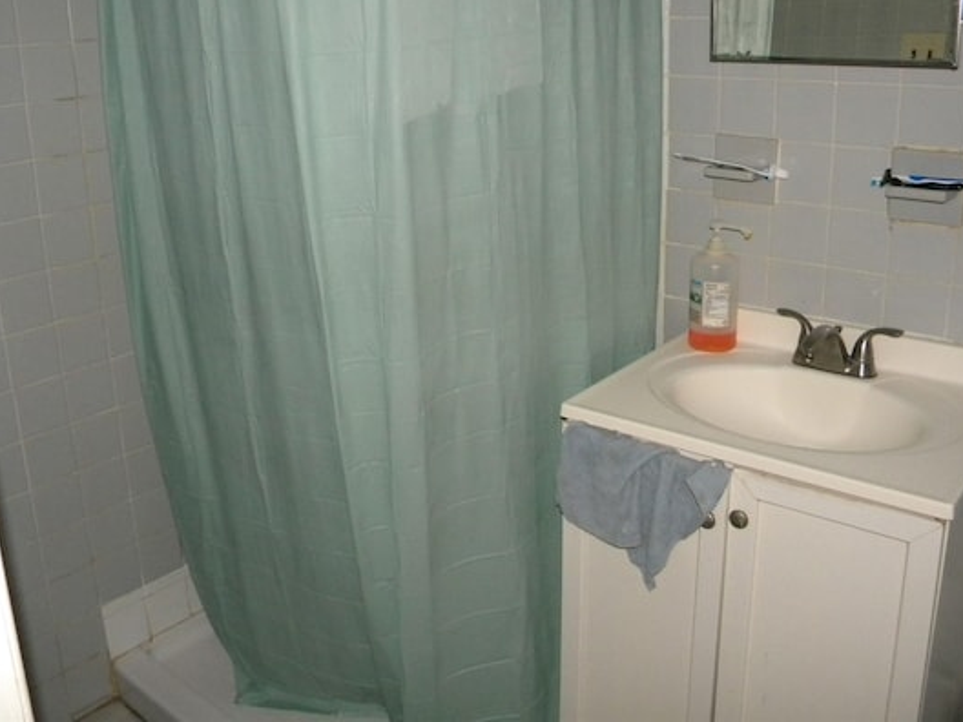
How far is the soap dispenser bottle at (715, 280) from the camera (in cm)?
215.8
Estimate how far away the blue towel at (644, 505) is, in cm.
182.5
